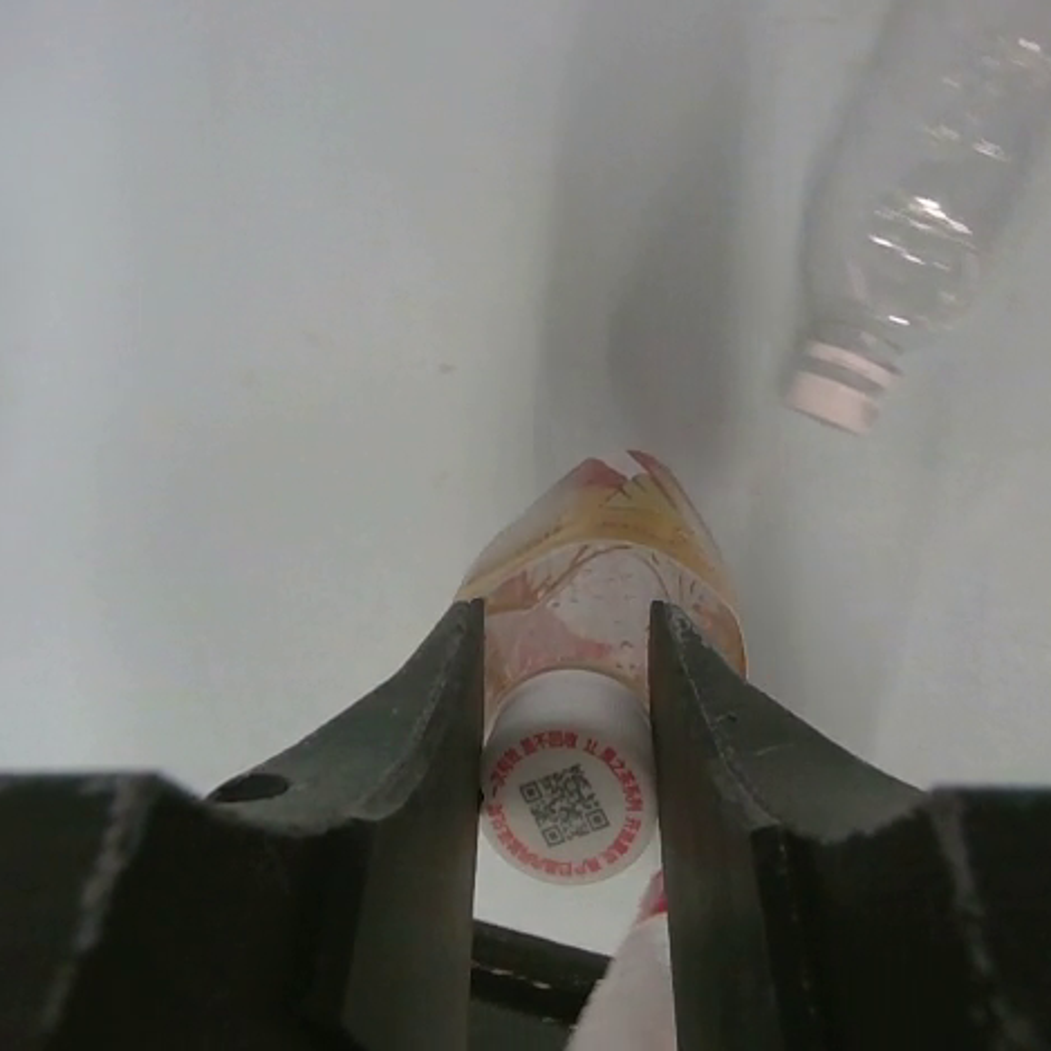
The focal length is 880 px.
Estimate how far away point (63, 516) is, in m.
0.46
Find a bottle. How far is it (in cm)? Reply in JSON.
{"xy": [960, 108], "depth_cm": 28.0}
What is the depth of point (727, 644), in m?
0.18
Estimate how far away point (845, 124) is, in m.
0.33
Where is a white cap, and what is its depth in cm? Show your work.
Position in the image: (565, 776)
Edges: (569, 671), (569, 884)
Size in pixels = 884 − 671 = 213 px
True size ≈ 3.3 cm
Depth = focal length × true size / size in pixels = 880 × 3.3 / 213 = 13.6 cm
